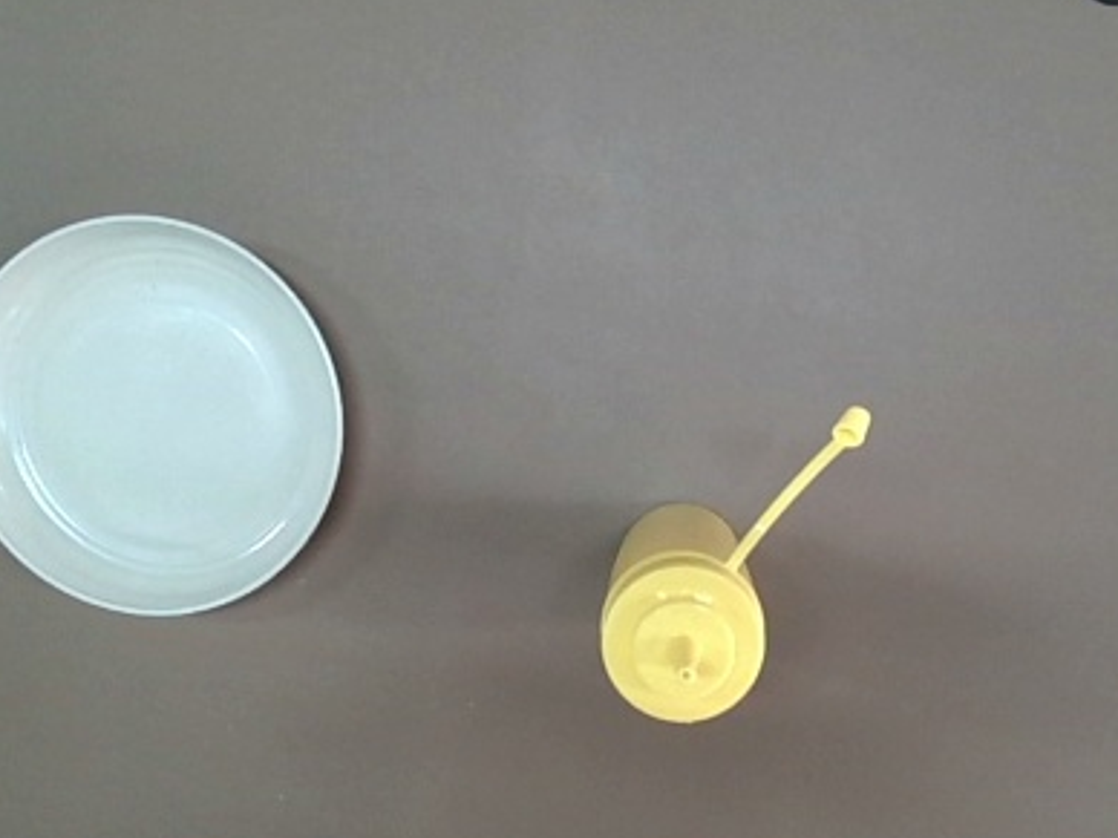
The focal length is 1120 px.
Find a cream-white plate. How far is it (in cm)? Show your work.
Location: (145, 395)
Edge pixels: (145, 217), (145, 611)
Apparent span = 611 - 217 = 394 px
Actual span ≈ 19.9 cm
Distance = focal length · actual span / apparent span = 1120 · 19.9 / 394 = 56.6 cm
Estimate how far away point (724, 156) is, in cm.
55.1
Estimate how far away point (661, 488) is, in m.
0.576
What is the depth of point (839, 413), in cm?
56.9
